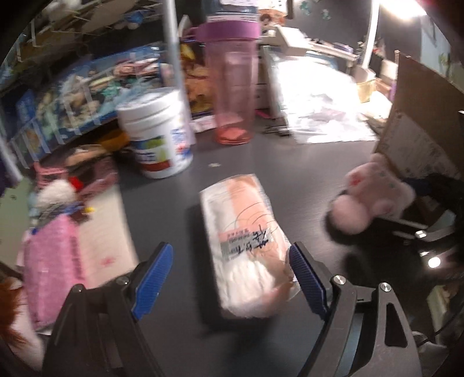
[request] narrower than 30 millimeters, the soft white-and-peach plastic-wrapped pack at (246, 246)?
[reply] no
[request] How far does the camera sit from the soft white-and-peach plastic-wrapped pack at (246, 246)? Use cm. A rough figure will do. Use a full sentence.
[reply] The soft white-and-peach plastic-wrapped pack at (246, 246) sits 11 centimeters from the camera.
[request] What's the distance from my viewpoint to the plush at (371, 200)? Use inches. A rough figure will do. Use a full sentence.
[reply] Looking through the camera, the plush at (371, 200) is about 5 inches away.
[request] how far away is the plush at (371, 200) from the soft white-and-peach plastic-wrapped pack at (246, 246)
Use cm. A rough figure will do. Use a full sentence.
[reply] In the real scene, the soft white-and-peach plastic-wrapped pack at (246, 246) and the plush at (371, 200) are separated by 12 centimeters, point to point.
